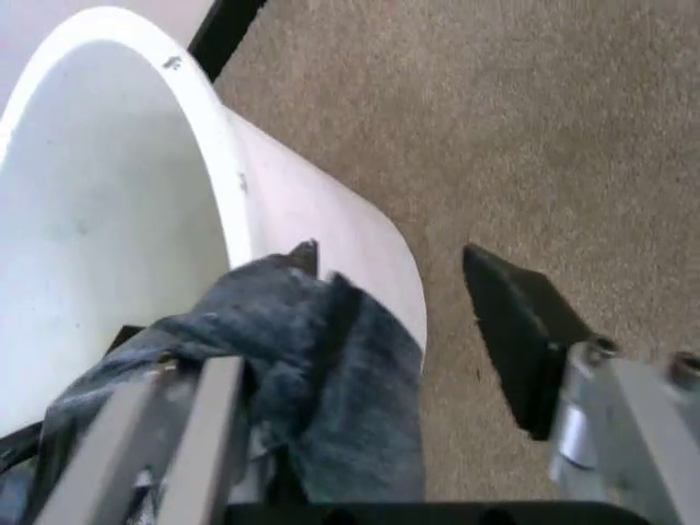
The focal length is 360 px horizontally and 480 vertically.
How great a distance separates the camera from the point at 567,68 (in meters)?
0.298

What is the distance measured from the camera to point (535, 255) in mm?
307

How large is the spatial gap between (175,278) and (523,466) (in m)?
0.336

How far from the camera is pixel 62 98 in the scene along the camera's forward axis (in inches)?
7.82

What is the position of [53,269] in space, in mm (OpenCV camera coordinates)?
(-212, 2, 252)

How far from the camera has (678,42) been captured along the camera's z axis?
0.263 metres

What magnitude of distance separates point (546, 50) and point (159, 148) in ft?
1.055

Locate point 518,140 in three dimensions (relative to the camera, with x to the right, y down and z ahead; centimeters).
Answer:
(15.4, -8.4, 31.6)

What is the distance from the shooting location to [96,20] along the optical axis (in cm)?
15.7

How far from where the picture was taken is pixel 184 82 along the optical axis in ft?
0.408

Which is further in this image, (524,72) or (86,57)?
(524,72)

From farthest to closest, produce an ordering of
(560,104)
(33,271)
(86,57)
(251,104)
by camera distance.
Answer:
(251,104) > (560,104) > (33,271) > (86,57)

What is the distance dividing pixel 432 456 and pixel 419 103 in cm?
26.6

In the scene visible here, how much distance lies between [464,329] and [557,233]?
10.1 centimetres

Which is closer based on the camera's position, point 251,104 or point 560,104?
point 560,104

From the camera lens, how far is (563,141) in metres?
0.299

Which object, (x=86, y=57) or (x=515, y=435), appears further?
(x=515, y=435)

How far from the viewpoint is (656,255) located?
26.7 cm

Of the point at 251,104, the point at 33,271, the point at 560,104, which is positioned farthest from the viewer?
the point at 251,104

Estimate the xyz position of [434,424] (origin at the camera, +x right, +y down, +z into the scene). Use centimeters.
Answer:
(8.6, 11.7, 34.6)

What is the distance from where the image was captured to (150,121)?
0.743ft

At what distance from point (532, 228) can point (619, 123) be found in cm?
8.8

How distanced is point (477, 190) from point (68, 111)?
1.029ft
